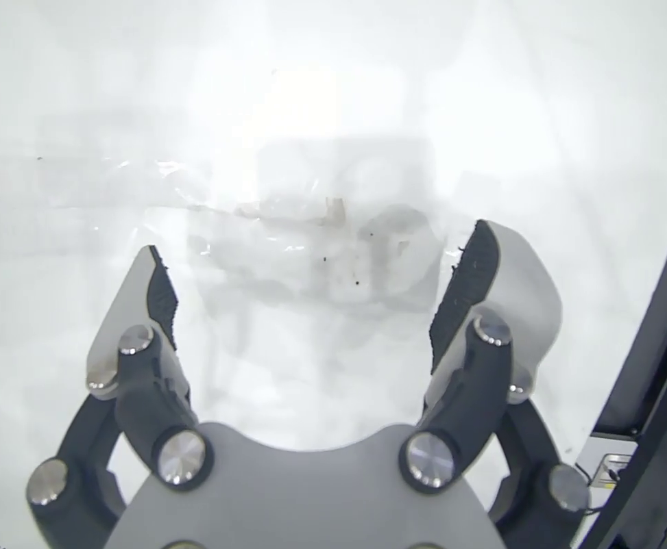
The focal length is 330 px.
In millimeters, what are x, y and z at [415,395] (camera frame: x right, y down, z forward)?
(38, 57, 164)

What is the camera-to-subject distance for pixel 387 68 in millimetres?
108

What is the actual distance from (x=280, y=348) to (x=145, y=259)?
0.249ft

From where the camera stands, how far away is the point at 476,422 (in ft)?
0.23

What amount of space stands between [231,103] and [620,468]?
4.331ft

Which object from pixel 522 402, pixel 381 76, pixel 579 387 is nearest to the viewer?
pixel 522 402

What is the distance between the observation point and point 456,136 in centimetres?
11.7

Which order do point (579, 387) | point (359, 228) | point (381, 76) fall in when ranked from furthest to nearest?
1. point (579, 387)
2. point (359, 228)
3. point (381, 76)

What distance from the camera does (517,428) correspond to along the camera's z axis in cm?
8.2

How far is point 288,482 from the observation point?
2.35 inches

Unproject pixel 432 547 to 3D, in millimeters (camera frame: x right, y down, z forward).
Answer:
(15, 42, 54)

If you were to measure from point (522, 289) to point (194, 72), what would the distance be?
13.1 cm

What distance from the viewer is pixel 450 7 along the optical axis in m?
0.10

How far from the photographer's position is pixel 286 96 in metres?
0.11

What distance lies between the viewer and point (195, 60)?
0.358ft

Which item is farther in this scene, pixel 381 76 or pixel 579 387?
pixel 579 387

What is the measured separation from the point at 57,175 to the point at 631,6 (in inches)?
9.34

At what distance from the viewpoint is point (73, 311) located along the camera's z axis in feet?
0.51

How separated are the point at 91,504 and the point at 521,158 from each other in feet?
0.53

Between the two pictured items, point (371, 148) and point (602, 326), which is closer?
point (371, 148)

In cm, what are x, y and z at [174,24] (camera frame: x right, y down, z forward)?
(-6.0, -9.3, 10.4)

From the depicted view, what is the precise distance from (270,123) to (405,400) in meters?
0.14
